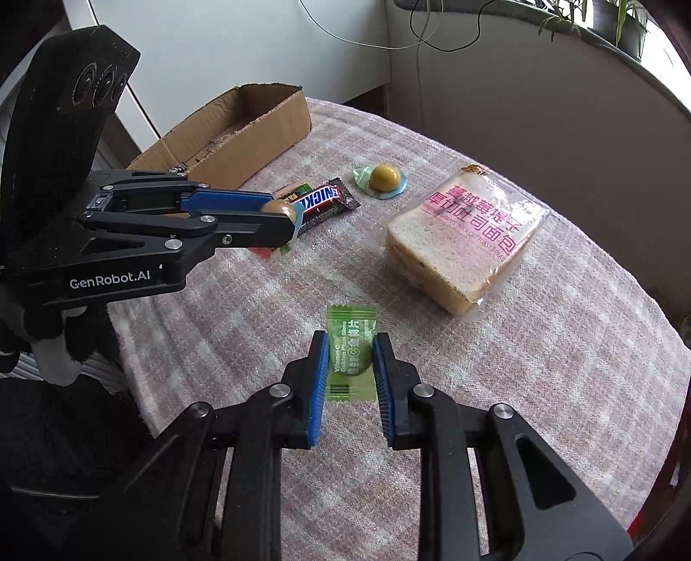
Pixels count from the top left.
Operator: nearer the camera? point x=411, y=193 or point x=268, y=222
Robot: Point x=268, y=222.
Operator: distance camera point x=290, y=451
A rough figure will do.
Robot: Approximately 14 cm.
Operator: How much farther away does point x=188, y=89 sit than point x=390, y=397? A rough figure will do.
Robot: Approximately 24 cm.
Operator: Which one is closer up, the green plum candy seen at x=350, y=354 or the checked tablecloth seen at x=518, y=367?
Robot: The green plum candy.
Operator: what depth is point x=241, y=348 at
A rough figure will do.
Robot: Approximately 18 cm.
